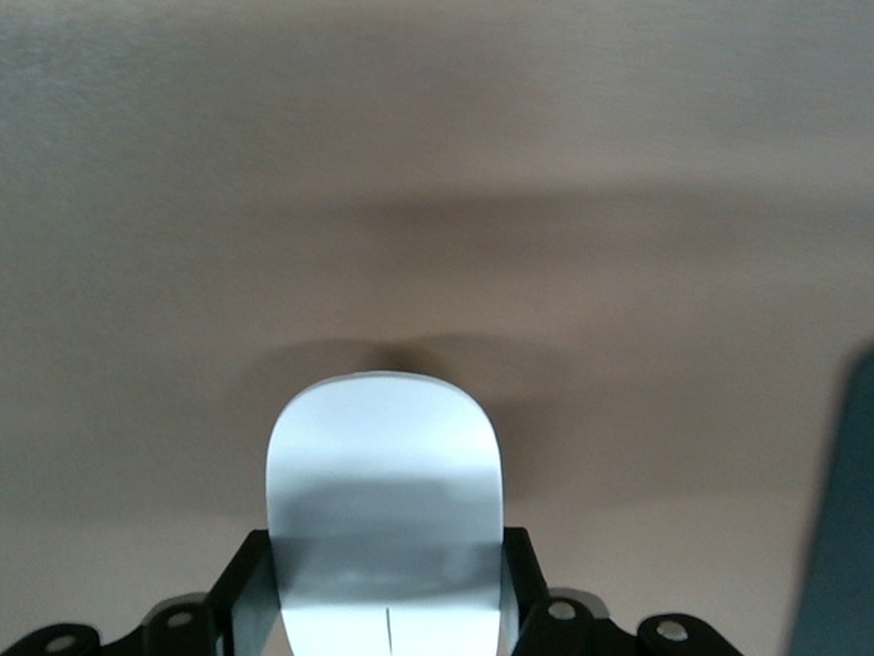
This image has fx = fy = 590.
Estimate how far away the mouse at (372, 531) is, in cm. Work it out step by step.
Physical size ≈ 5.9 cm
Edges: (269, 531), (503, 531)
Apparent size = 503 − 269 = 234 px
Depth = focal length × physical size / apparent size = 590 × 5.9 / 234 = 14.9 cm
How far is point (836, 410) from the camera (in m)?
0.168
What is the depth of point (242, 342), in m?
0.161
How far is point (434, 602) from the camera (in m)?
0.152
